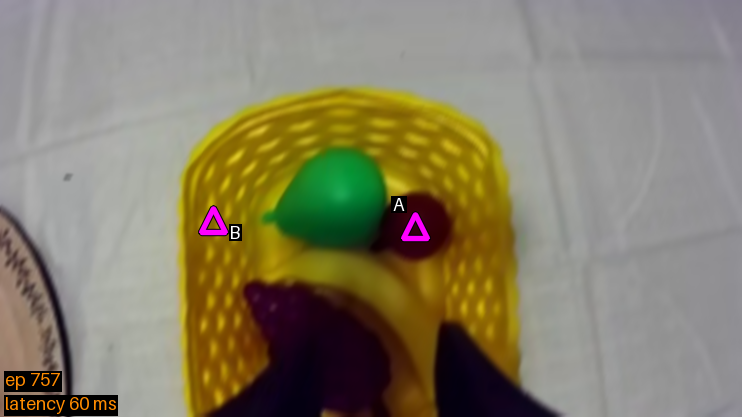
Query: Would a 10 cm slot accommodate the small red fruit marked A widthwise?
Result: yes
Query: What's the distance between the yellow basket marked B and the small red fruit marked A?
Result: 12.7 cm
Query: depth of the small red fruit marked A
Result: 31.7 cm
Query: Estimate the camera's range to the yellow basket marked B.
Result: 27.8 cm
